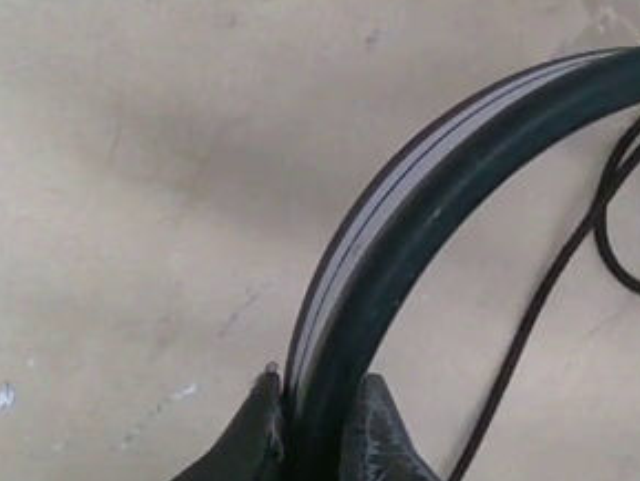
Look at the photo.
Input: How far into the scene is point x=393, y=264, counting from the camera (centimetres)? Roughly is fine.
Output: 12 cm.
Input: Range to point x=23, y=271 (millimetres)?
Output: 282 mm.
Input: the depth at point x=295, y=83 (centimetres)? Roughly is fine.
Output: 30 cm.
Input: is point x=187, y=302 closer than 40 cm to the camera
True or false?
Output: True.
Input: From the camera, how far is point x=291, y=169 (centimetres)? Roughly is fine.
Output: 30 cm.
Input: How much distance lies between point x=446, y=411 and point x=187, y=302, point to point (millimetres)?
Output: 107 mm.
